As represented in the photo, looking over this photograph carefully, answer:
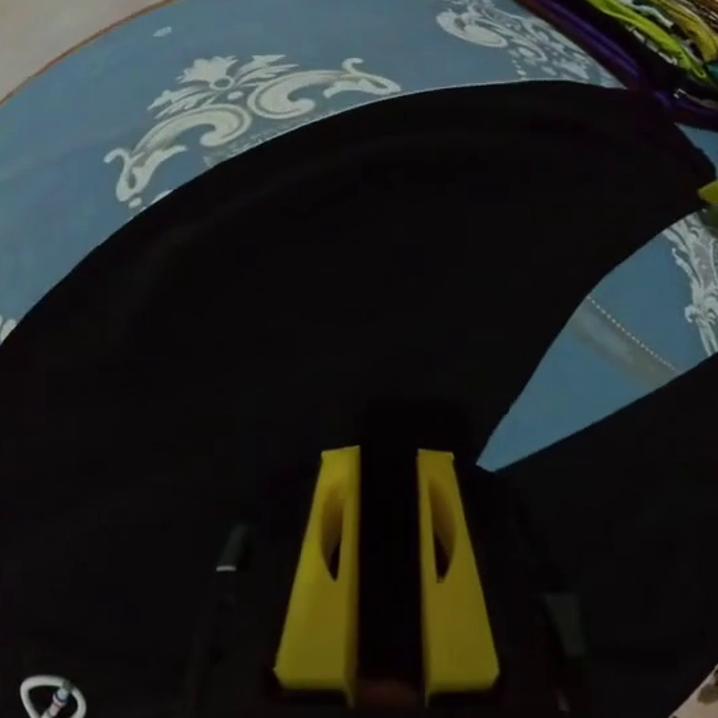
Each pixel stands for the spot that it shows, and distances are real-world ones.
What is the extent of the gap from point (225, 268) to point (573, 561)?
26.8 centimetres

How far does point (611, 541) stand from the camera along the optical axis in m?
0.173

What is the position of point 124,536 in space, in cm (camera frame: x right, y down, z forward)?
(-12.8, 8.4, 16.0)

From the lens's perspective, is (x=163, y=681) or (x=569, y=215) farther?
(x=569, y=215)

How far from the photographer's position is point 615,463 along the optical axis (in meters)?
0.189

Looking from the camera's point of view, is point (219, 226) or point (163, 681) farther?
point (219, 226)

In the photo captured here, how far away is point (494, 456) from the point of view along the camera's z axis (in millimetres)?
189

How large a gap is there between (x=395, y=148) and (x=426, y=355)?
0.516 feet

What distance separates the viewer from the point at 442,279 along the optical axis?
22.0 centimetres

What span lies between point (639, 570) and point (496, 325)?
184 mm

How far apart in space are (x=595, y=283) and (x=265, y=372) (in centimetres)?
22.5

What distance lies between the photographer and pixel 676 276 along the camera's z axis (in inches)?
9.72

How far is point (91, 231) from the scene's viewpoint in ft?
0.793

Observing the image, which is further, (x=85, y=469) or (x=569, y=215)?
(x=569, y=215)

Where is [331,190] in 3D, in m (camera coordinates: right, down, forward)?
(-0.018, -0.110, 0.237)

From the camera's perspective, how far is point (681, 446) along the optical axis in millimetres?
194

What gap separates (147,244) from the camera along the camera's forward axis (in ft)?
0.735

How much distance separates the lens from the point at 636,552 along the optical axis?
0.559ft

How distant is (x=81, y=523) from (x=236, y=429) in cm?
10.7

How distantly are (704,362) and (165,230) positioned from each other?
402mm

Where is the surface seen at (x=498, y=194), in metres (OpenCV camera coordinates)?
(0.092, -0.119, 0.243)
